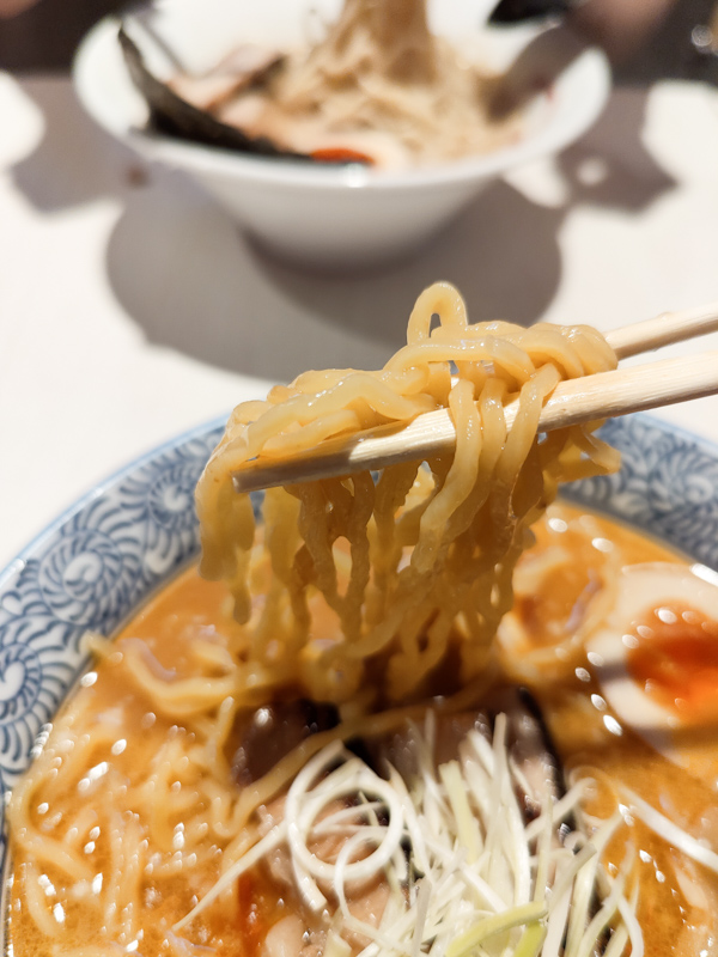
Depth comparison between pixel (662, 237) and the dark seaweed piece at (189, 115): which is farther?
Pixel (662, 237)
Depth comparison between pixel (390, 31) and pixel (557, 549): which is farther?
Pixel (390, 31)
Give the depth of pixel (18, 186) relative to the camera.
47.7 cm
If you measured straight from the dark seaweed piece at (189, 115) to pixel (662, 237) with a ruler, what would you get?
21.8 cm
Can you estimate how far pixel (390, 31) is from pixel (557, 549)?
24.0 cm
